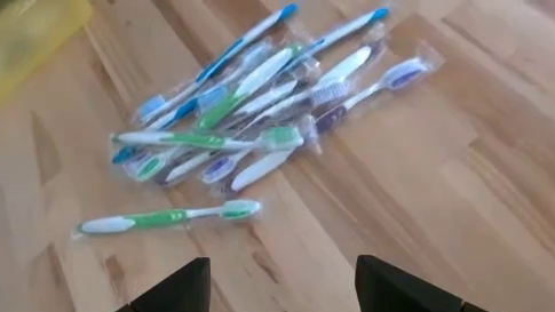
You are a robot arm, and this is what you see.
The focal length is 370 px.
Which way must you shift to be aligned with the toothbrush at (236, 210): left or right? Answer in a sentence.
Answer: The toothbrush at (236, 210) lies to the gripper's left.
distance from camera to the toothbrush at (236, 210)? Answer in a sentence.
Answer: The toothbrush at (236, 210) has a depth from the camera of 29.6cm.
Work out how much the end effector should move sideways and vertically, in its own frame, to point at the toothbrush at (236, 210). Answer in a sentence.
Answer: Aligning the claw with the toothbrush at (236, 210) in the tool frame takes 2.5cm left and 5.2cm down.
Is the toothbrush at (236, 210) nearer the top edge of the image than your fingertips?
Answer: Yes.
